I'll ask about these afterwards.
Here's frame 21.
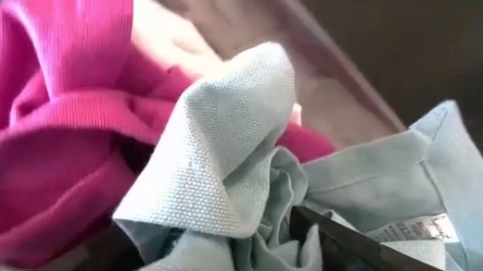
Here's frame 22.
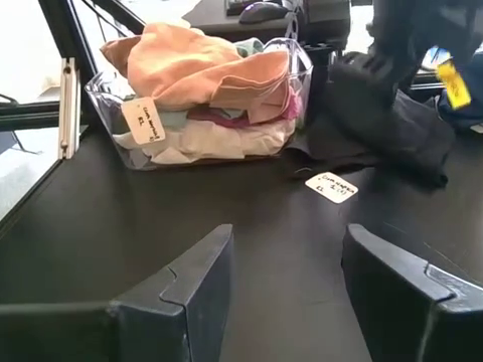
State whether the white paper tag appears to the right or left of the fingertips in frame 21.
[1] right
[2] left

1

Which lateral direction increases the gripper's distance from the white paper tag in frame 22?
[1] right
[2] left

2

